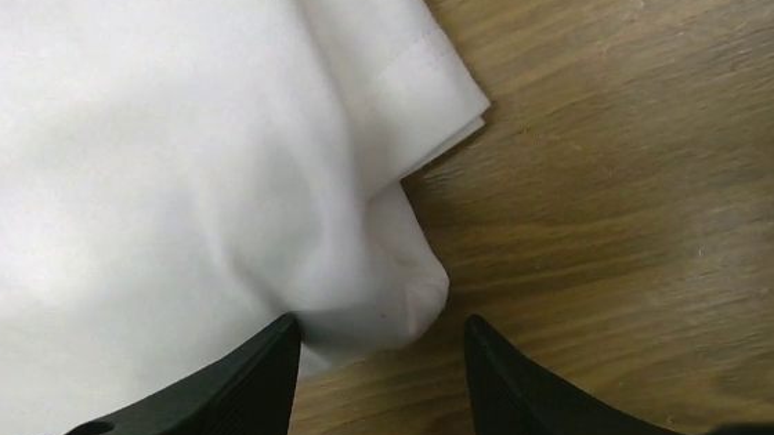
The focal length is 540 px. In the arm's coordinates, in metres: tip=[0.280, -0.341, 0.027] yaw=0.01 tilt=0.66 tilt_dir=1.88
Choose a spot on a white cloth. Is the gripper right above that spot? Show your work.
White cloth: pixel (199, 104)
Where the gripper would land: (378, 330)
Offset right in the image ≈ -0.035 m
Offset up in the image ≈ 0.059 m
Image right, in the arm's axes = (cos(yaw), sin(yaw)) = (cos(0.01), sin(0.01)) = (1.000, 0.010)
Image up, in the arm's axes = (-sin(yaw), cos(yaw)) = (-0.010, 1.000)
Move = offset right × image right + offset up × image up = -0.035 × (1.000, 0.010) + 0.059 × (-0.010, 1.000) = (-0.036, 0.059) m
Goal = tip + move = (0.280, -0.341) + (-0.036, 0.059) = (0.244, -0.282) m
Distance to move = √((-0.036)² + 0.059²) = 0.069 m
Lined up (within 0.02 m)? 0.069 ≥ 0.02, so no
